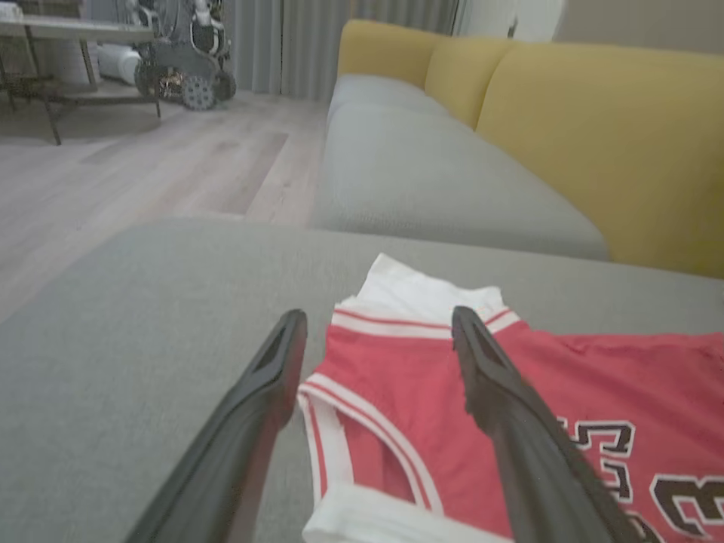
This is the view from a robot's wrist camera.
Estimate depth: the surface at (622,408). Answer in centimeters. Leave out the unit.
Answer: 25.4
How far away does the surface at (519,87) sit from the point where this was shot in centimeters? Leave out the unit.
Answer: 123.8
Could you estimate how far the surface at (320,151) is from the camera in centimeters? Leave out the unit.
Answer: 208.7
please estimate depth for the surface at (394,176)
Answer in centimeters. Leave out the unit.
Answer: 73.5
